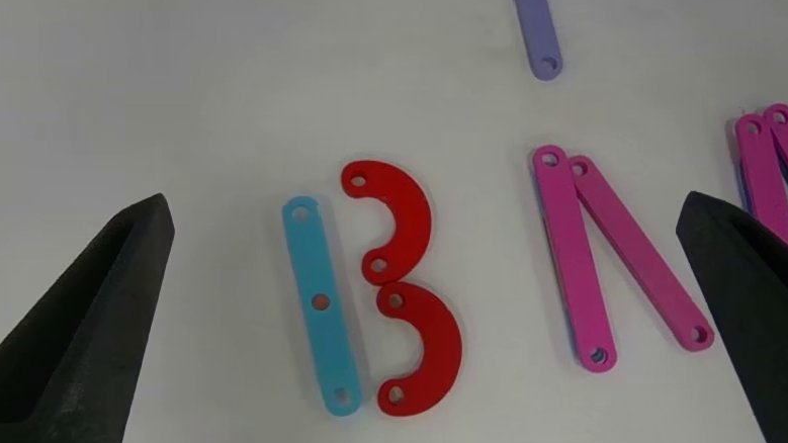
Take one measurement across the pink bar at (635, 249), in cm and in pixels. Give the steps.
Real size ≈ 12.9 cm
Endpoints: (572, 158), (704, 348)
Size in pixels = √((704 - 572)² + (348 - 158)²) = 231 px
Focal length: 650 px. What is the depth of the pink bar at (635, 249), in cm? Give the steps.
Distance from the camera = focal length · real size / size in pixels = 650 · 12.9 / 231 = 36.3 cm
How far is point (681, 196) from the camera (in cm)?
38.3
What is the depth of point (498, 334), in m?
0.358
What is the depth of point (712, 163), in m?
0.389
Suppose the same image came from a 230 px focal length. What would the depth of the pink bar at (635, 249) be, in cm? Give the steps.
Distance from the camera = focal length · real size / size in pixels = 230 · 12.9 / 231 = 12.8 cm
